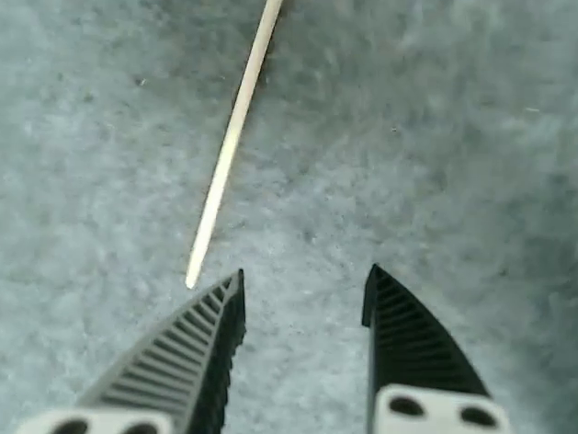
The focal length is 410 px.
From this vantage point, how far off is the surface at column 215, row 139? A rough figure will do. 0.19 m.
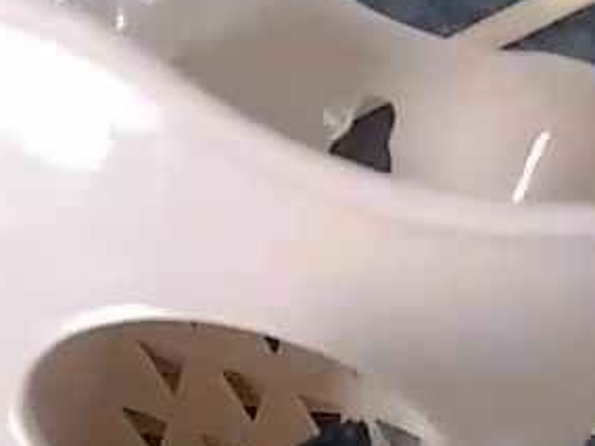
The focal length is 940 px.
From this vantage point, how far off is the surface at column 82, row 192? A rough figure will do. 0.11 m.
